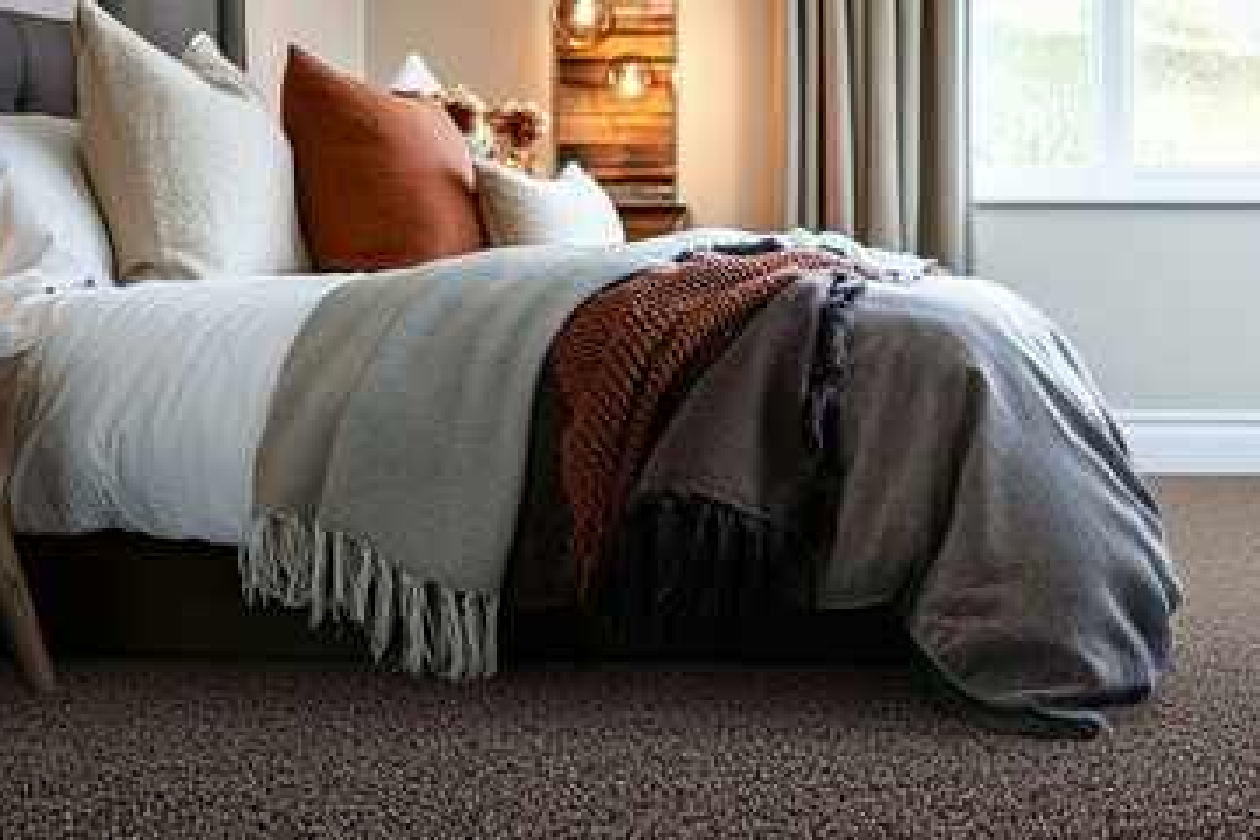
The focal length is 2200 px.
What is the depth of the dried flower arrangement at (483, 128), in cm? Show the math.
Endpoints: (430, 96), (546, 131)
Real size ≈ 28.1 cm
Apparent size = √((546 - 430)² + (131 - 96)²) = 121 px
Depth = focal length · real size / apparent size = 2200 · 28.1 / 121 = 510.9 cm
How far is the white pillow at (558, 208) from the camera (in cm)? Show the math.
Endpoints: (478, 211), (618, 210)
Real size ≈ 26.0 cm
Apparent size = √((618 - 478)² + (211 - 210)²) = 140 px
Depth = focal length · real size / apparent size = 2200 · 26.0 / 140 = 408.6 cm
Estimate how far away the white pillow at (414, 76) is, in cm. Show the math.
Endpoints: (387, 86), (442, 86)
Real size ≈ 12.5 cm
Apparent size = 442 - 387 = 55 px
Depth = focal length · real size / apparent size = 2200 · 12.5 / 55 = 500.0 cm
